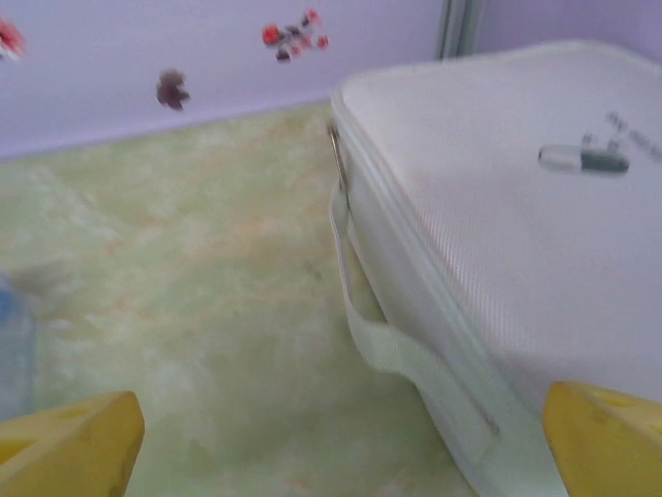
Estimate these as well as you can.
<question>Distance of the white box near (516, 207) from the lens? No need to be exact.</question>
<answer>172 mm</answer>
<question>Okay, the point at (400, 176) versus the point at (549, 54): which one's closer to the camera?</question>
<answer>the point at (400, 176)</answer>
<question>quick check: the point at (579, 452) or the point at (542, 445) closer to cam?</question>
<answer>the point at (579, 452)</answer>
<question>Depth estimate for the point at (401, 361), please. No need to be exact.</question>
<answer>179 mm</answer>
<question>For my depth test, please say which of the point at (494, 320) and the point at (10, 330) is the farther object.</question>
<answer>the point at (10, 330)</answer>
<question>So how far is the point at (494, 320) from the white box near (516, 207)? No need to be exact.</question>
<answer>64 mm</answer>
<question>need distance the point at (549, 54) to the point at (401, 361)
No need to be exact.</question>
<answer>239 mm</answer>
